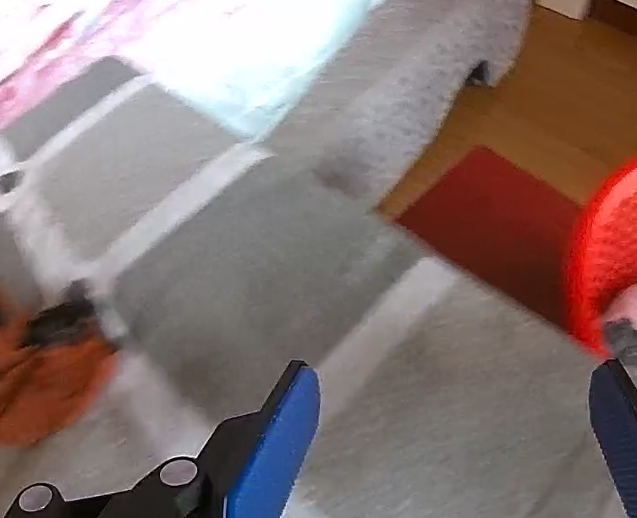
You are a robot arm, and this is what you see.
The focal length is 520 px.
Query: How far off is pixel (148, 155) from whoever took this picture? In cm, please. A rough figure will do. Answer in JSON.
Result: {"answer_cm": 24}
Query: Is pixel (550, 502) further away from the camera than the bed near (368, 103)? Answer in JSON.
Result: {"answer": false}
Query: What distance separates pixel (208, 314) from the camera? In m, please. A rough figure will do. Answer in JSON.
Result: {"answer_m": 0.18}
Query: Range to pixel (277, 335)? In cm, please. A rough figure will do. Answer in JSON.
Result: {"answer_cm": 18}
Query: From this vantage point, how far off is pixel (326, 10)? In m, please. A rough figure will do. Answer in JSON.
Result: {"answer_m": 0.70}
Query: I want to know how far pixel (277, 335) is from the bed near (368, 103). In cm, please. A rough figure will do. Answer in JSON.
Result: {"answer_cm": 63}
